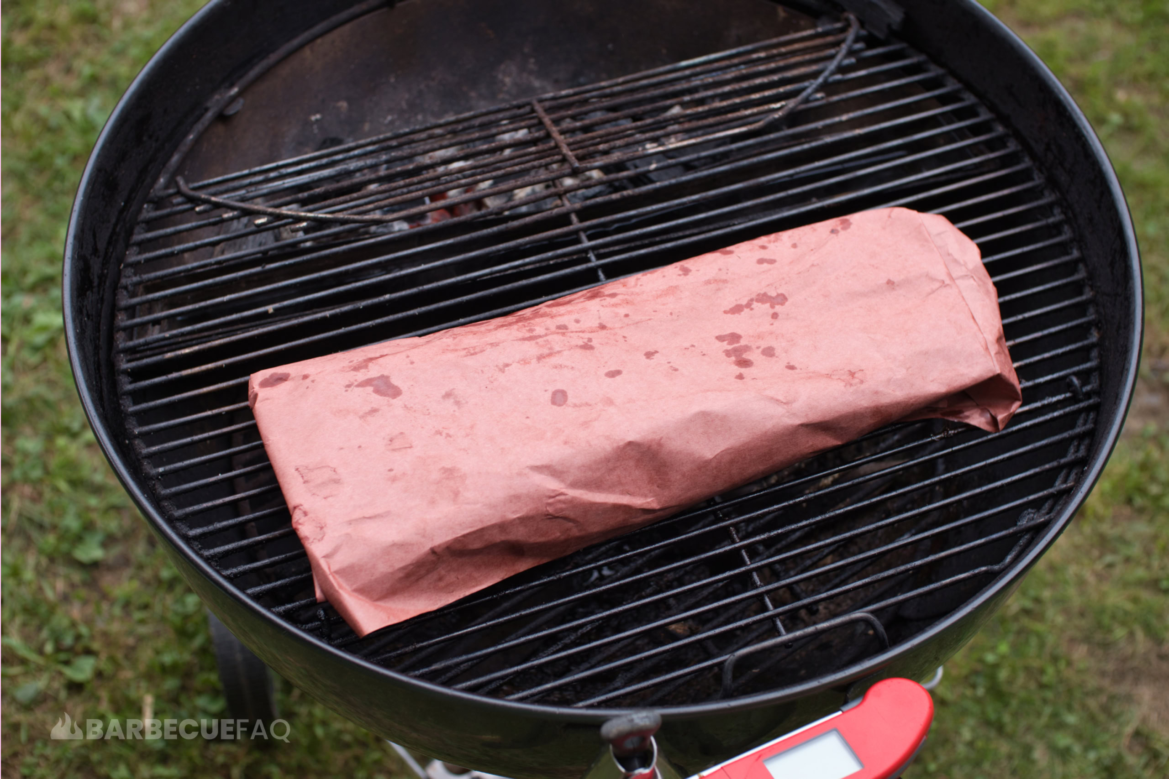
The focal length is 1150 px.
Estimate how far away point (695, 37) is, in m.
0.849
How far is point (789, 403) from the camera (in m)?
0.614
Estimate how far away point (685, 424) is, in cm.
60.5
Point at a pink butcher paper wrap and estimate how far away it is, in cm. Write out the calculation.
Pixel: (623, 406)
Edges: (290, 506), (992, 290)
Apparent span = sqrt((992 - 290)**2 + (506 - 290)**2) = 734 px
Real span ~ 39.5 cm
Distance = focal length * real span / apparent span = 1150 * 39.5 / 734 = 61.9 cm
